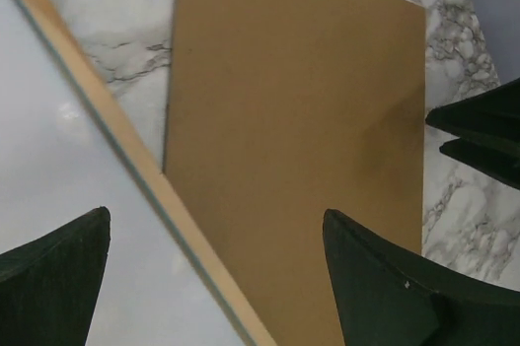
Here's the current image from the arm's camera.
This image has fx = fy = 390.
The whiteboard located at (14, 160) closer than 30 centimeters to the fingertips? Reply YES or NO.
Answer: YES
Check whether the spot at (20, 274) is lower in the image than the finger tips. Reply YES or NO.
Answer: YES.
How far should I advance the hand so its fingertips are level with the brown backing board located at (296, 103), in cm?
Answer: The brown backing board located at (296, 103) lies ahead of the gripper tips, along the gripper axis, by 19.6 centimeters.
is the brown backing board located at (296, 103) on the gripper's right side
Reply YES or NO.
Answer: YES
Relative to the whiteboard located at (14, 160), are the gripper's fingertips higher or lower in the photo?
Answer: The gripper's fingertips are lower in the photo.
